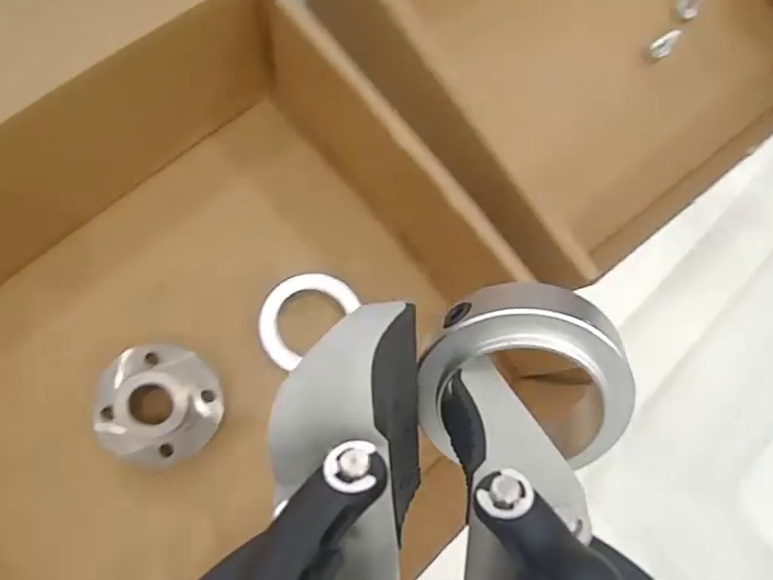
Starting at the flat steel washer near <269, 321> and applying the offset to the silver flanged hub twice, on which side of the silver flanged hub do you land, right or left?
left
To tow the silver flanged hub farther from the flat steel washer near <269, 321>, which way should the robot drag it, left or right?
left
